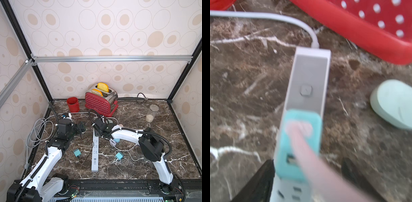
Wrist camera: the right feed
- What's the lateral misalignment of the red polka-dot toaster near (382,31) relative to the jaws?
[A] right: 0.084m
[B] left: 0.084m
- A
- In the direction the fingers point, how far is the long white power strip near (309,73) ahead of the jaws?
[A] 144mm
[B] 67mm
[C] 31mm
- B
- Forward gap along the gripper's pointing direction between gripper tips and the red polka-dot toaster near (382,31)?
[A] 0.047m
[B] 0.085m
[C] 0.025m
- B
